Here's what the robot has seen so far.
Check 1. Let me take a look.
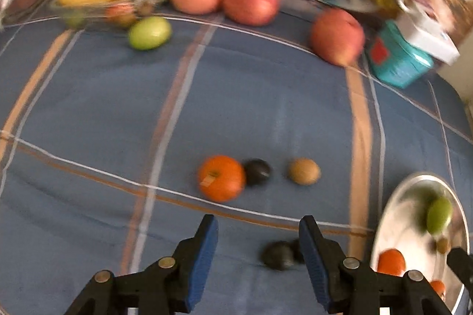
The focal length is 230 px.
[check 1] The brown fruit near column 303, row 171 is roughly 3.1 cm across.
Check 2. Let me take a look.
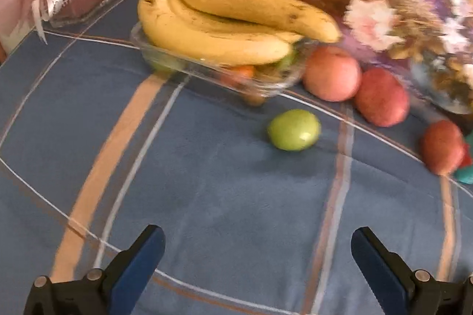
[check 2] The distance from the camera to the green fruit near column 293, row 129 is 20.2 cm.
